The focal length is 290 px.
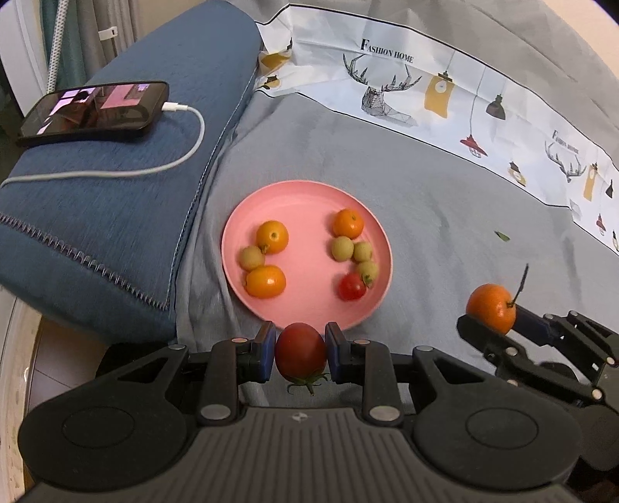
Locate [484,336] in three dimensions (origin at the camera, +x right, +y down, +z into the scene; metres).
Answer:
(0.116, 0.049, 0.151)

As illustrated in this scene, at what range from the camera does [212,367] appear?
81 mm

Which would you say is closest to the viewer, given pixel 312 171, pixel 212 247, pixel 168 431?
pixel 168 431

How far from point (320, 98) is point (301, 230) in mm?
323

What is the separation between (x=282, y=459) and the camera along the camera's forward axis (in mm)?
46

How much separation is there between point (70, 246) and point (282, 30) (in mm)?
540

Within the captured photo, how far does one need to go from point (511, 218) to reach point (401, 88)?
378 mm

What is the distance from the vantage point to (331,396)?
0.28 m

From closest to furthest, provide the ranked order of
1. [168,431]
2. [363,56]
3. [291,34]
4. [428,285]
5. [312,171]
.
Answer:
1. [168,431]
2. [428,285]
3. [312,171]
4. [291,34]
5. [363,56]

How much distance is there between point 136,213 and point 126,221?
0.01 metres

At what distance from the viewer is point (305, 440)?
5.1cm

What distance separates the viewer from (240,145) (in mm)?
390

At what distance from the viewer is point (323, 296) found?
1.066ft

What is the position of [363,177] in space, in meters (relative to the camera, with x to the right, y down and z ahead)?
(0.096, -0.128, 0.433)

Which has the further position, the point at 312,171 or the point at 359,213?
the point at 312,171

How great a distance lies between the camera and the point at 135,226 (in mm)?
201

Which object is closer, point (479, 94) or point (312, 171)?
point (312, 171)

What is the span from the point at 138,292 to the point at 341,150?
0.38m

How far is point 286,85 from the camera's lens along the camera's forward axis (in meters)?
0.51

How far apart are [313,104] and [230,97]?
18.3 centimetres

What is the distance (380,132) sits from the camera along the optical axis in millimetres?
495

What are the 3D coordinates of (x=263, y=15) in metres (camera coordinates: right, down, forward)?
(-0.078, -0.490, 0.423)

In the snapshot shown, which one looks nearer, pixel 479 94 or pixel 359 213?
pixel 359 213
